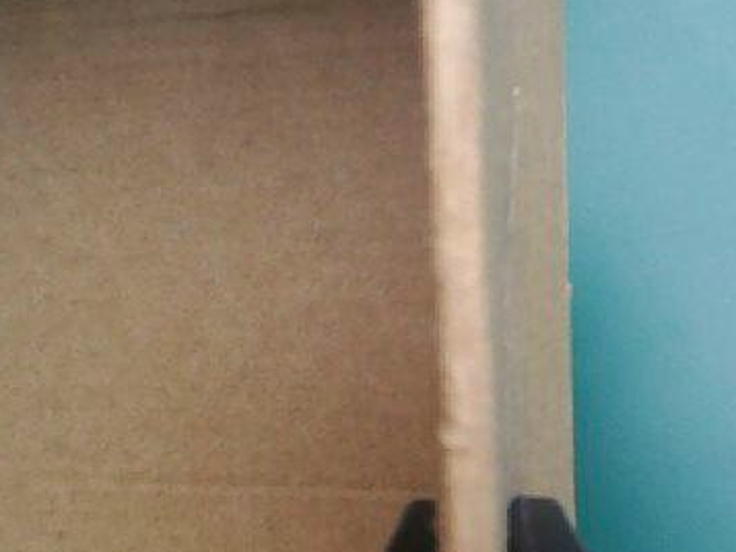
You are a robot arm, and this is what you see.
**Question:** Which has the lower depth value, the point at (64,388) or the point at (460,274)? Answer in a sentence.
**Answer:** When the point at (64,388) and the point at (460,274) are compared by distance to the camera, the closer is the point at (460,274).

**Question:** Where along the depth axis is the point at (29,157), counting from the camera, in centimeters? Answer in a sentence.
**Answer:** The point at (29,157) sits 17.3cm from the camera.

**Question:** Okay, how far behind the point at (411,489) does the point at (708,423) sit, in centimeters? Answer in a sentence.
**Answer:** The distance from the camera to the point at (708,423) minus the distance to the point at (411,489) comes out to 11.4cm.

